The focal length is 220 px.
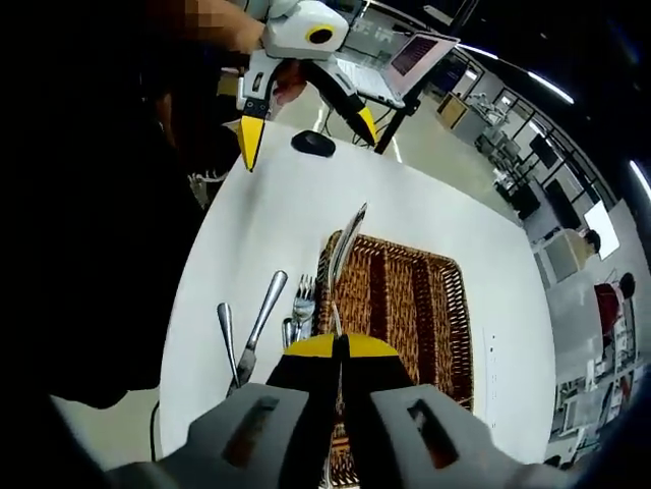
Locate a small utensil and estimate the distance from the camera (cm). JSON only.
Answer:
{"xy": [226, 336], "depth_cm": 22.0}

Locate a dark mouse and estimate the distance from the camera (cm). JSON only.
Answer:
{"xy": [313, 145], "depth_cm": 43.9}

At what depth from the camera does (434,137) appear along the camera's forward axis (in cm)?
320.9

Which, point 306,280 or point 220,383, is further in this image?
point 306,280

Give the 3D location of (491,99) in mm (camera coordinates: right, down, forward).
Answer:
(4440, -3998, 4001)

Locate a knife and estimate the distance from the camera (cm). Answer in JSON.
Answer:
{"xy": [259, 324], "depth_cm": 24.3}

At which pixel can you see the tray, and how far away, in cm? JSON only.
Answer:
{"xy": [407, 306], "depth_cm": 32.4}

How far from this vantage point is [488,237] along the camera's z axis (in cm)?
55.6

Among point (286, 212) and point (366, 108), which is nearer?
point (366, 108)

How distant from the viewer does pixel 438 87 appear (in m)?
4.566

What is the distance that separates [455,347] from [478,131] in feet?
17.337

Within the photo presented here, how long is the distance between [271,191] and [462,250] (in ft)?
1.479

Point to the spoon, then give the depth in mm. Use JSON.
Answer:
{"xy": [344, 250], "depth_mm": 135}

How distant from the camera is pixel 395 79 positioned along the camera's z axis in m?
0.477

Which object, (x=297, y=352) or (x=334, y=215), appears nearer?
(x=297, y=352)

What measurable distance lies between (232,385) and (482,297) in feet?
1.696

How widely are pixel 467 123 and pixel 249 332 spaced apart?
520.2 centimetres

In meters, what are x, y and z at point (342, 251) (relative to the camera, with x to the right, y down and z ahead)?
(0.003, 0.008, 0.135)

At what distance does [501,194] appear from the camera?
10.654ft

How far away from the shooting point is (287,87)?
218 millimetres

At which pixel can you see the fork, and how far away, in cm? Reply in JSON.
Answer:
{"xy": [302, 297], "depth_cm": 27.8}

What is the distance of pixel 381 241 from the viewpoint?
31.6cm

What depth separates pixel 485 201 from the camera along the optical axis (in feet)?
8.705
